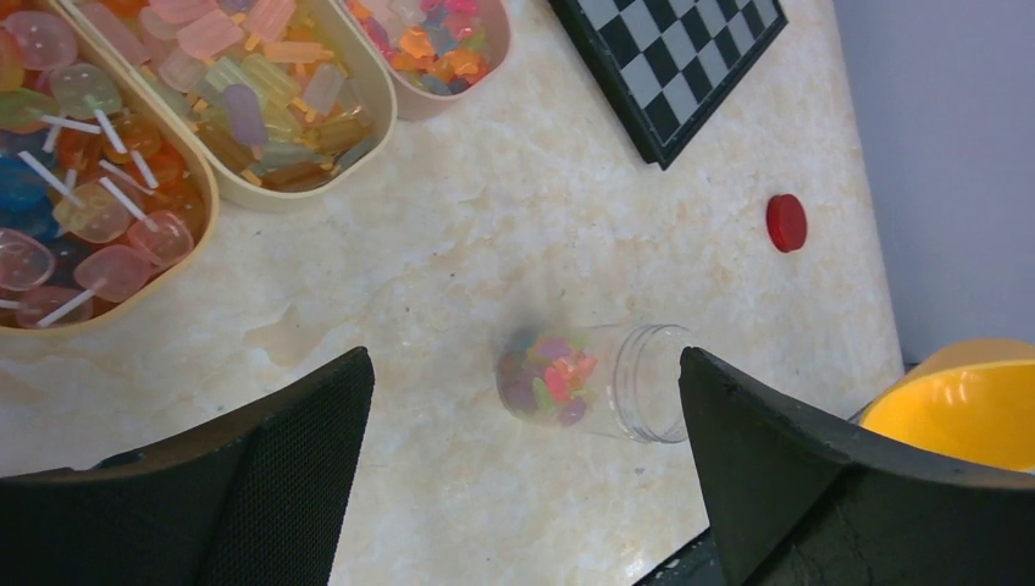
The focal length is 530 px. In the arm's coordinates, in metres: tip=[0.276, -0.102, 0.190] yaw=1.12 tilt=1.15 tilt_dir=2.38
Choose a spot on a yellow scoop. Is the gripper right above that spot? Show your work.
Yellow scoop: pixel (957, 409)
Where the gripper would land: (347, 375)
Gap right in the picture ≈ 0.206 m
Gap up in the picture ≈ -0.016 m
Picture right, in the arm's axes = (cos(yaw), sin(yaw)) = (cos(1.12), sin(1.12)) = (0.436, 0.900)
Picture up, in the arm's axes = (-sin(yaw), cos(yaw)) = (-0.900, 0.436)
Move = gap right × picture right + gap up × picture up = 0.206 × (0.436, 0.900) + (-0.016) × (-0.900, 0.436) = (0.104, 0.178) m
Goal = tip + move = (0.276, -0.102) + (0.104, 0.178) = (0.380, 0.076) m
Length of the move = √(0.104² + 0.178²) = 0.206 m
Lined up (within 0.02 m)? 0.206 ≥ 0.02, so no
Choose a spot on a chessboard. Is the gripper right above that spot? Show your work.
Chessboard: pixel (670, 51)
Where the gripper would land: (347, 375)
Gap right in the picture ≈ 0.253 m
Gap up in the picture ≈ 0.285 m
Picture right, in the arm's axes = (cos(yaw), sin(yaw)) = (cos(1.12), sin(1.12)) = (0.436, 0.900)
Picture up, in the arm's axes = (-sin(yaw), cos(yaw)) = (-0.900, 0.436)
Move = gap right × picture right + gap up × picture up = 0.253 × (0.436, 0.900) + 0.285 × (-0.900, 0.436) = (-0.146, 0.352) m
Goal = tip + move = (0.276, -0.102) + (-0.146, 0.352) = (0.130, 0.250) m
Length of the move = √((-0.146)² + 0.352²) = 0.381 m
Lined up (within 0.02 m)? 0.381 ≥ 0.02, so no
